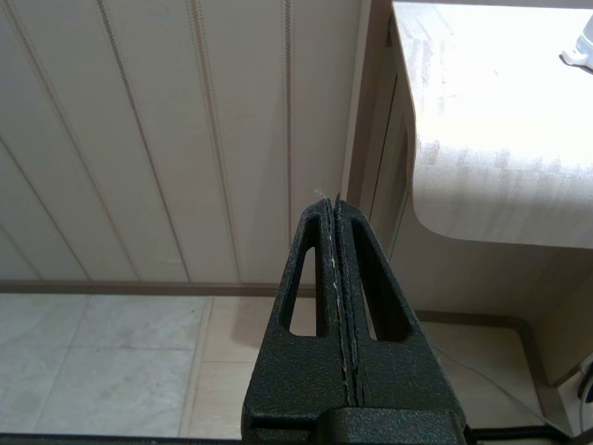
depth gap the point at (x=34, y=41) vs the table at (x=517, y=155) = 32.2 cm
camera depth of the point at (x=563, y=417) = 76.6 cm
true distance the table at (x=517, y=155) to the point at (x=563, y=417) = 78.7 cm
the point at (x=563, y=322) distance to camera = 79.1 cm
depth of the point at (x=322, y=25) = 52.3 cm
